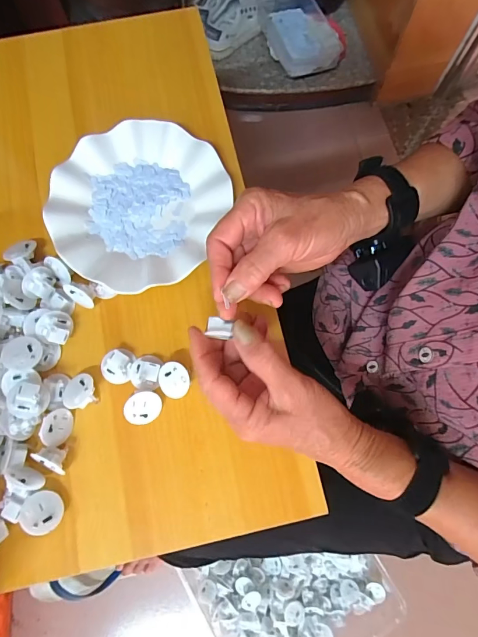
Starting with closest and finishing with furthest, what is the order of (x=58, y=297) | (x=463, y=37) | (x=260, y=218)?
(x=260, y=218) → (x=58, y=297) → (x=463, y=37)

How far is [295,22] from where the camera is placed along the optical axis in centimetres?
103.3

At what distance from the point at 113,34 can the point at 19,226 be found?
10.92 inches

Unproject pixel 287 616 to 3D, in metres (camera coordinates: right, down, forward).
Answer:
(0.079, 0.493, 0.635)

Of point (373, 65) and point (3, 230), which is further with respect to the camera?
point (373, 65)

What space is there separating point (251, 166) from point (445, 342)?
0.801 metres

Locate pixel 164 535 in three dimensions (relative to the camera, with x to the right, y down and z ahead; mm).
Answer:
(-65, 188, 332)

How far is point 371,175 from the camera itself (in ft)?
1.049

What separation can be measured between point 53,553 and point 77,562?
0.023 meters

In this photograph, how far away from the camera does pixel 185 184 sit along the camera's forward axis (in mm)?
414

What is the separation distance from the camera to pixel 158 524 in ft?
1.096

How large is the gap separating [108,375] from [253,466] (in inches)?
6.22

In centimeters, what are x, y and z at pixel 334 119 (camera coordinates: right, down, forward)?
(26.8, -55.9, 108.0)

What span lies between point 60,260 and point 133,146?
149 mm

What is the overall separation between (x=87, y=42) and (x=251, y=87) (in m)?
0.653

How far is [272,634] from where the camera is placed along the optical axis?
0.640 m

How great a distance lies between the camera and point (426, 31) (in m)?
0.862

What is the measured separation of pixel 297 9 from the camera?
3.377 ft

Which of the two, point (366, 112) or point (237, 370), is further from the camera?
point (366, 112)

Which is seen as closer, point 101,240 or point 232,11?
point 101,240

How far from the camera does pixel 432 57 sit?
0.946m

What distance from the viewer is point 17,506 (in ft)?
1.068

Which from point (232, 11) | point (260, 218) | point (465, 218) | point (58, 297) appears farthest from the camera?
point (232, 11)
